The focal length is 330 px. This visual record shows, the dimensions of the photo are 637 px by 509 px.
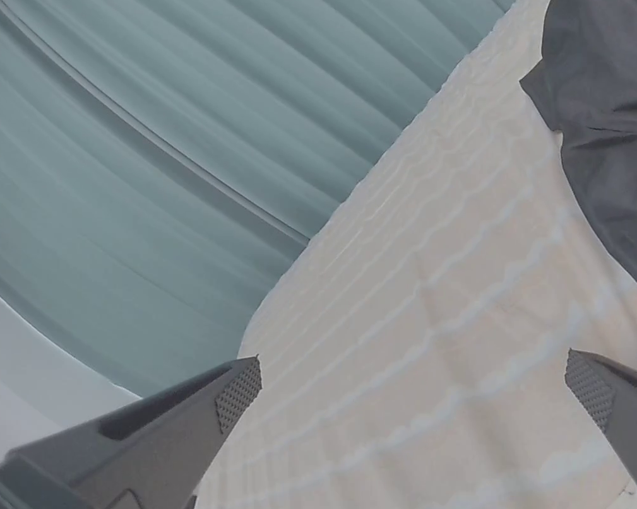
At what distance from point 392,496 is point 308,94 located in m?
1.15

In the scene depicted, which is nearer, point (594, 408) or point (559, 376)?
point (594, 408)

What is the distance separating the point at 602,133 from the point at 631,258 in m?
0.09

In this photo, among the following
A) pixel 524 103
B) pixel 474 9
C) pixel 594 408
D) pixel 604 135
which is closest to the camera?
pixel 594 408

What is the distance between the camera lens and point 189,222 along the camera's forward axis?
1396 millimetres

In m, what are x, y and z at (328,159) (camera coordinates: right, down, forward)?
(0.031, -0.353, 1.206)

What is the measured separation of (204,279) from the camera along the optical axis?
5.053 ft

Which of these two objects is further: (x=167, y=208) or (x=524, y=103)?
(x=167, y=208)

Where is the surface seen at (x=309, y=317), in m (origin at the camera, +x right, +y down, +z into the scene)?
(-0.022, 0.132, 0.701)

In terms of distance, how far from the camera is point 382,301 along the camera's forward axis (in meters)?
0.44

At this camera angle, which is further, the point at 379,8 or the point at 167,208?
the point at 167,208

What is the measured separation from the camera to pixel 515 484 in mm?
157

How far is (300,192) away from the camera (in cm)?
127.8

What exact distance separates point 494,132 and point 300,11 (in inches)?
36.45

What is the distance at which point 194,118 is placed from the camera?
116.8 centimetres

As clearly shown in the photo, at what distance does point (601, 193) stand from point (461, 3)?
1135mm

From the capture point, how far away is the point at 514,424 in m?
0.18

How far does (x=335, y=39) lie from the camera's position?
0.99m

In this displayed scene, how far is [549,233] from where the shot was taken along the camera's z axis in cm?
22.4

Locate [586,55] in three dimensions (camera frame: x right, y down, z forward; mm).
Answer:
(186, -140, 152)

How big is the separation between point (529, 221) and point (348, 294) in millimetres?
361

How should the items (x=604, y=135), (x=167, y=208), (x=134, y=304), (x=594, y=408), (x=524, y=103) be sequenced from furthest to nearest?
(x=134, y=304)
(x=167, y=208)
(x=524, y=103)
(x=604, y=135)
(x=594, y=408)

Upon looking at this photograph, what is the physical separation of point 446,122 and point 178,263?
1.33m
